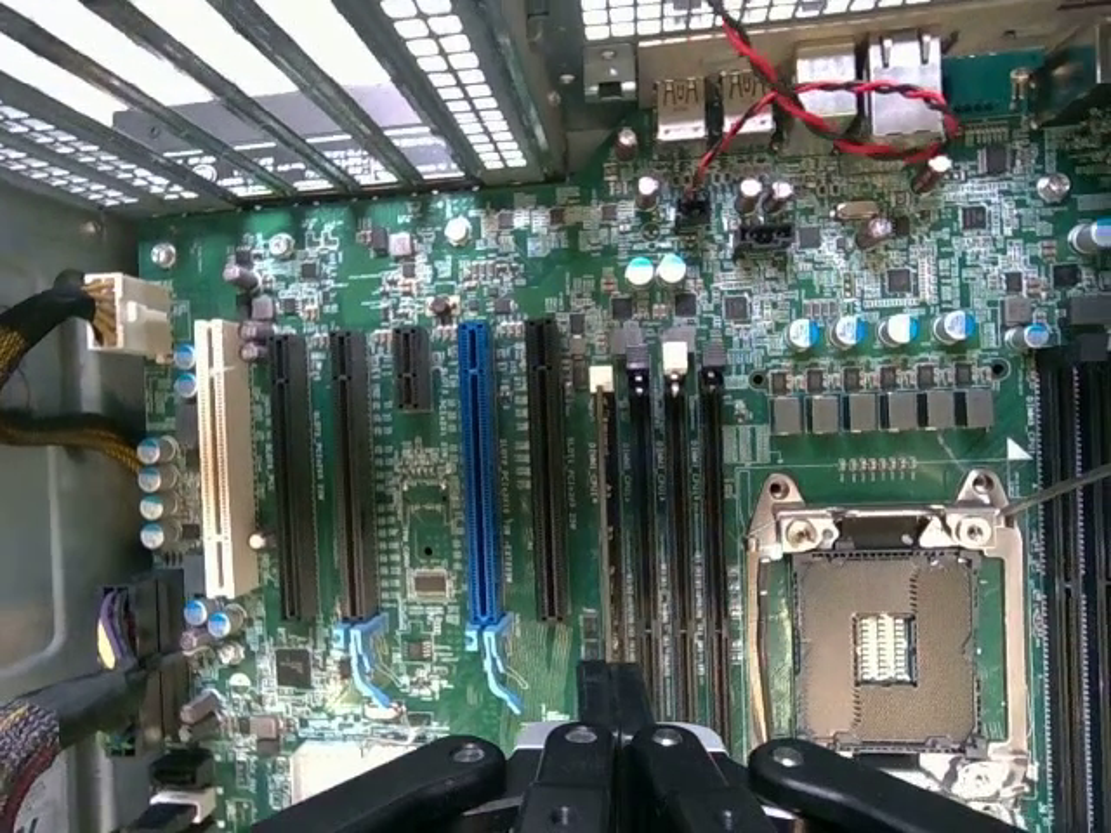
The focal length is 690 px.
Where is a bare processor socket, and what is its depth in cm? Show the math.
Location: (887, 644)
Edges: (884, 552), (884, 747)
Size in the image = 747 - 552 = 195 px
True size: about 5.7 cm
Depth = focal length * true size / size in the image = 690 * 5.7 / 195 = 20.2 cm
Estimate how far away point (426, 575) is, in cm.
21.6
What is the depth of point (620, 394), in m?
0.206
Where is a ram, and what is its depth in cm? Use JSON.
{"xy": [604, 521], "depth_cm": 20.6}
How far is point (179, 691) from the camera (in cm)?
22.0
